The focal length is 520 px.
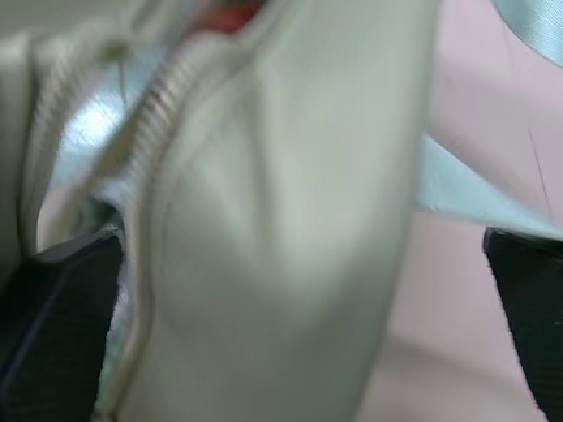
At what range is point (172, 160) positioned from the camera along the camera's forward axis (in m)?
0.075

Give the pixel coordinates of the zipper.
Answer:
(158, 99)

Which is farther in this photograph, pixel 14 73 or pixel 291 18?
pixel 291 18

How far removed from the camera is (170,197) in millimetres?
75

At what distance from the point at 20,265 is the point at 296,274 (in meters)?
0.039

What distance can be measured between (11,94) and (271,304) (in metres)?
0.046

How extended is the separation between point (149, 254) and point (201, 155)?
1.7cm

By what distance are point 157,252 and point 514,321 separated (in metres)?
0.060

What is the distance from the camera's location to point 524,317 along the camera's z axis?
3.32 inches

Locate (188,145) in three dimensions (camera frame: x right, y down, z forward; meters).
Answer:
(-0.014, -0.010, 0.076)

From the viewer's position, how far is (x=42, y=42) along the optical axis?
0.067 meters

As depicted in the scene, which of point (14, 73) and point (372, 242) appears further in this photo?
point (372, 242)

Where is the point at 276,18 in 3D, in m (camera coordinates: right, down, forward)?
(-0.001, -0.035, 0.093)

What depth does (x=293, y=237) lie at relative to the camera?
7.9 centimetres

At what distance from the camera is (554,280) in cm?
7.7

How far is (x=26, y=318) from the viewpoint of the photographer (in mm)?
61

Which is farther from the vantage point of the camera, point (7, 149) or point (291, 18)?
point (291, 18)

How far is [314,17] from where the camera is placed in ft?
0.305
